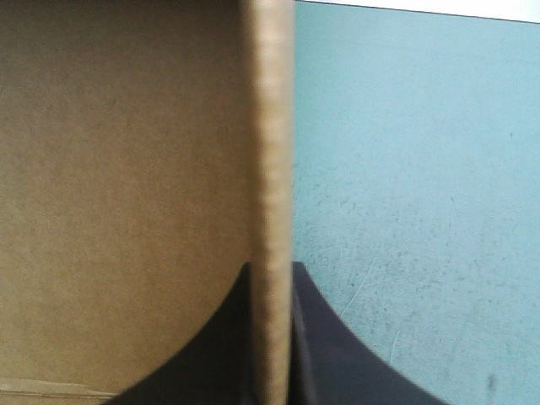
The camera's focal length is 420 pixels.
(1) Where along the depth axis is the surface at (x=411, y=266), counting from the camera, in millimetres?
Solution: roughly 352 mm
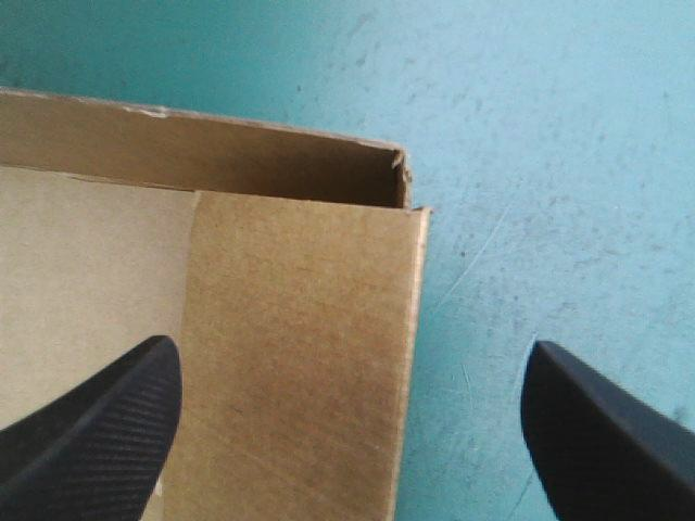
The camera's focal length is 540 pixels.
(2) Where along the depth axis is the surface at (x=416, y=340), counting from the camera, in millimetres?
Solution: roughly 253 mm
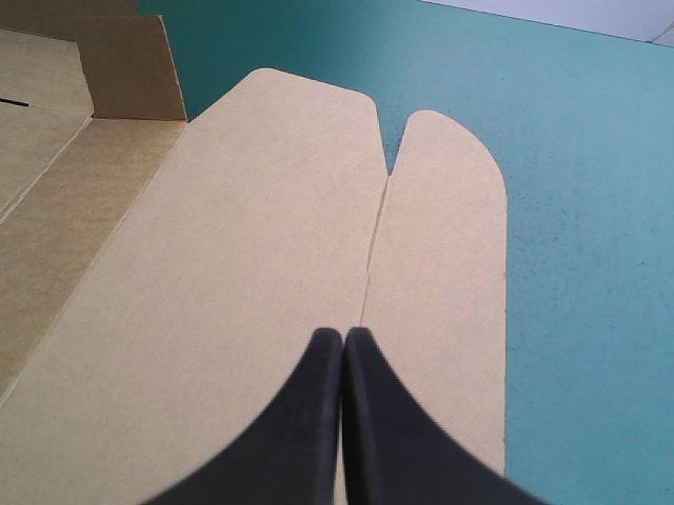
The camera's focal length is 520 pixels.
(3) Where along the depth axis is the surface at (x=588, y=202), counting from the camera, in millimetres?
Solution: roughly 442 mm
